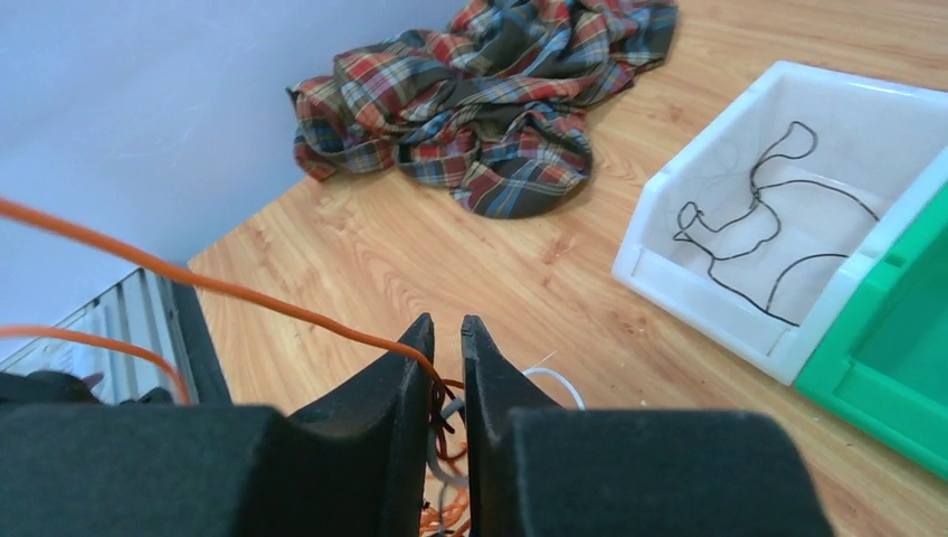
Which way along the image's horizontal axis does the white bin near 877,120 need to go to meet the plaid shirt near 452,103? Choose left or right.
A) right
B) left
B) left
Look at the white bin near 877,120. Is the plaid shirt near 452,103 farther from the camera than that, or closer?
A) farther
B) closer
A) farther
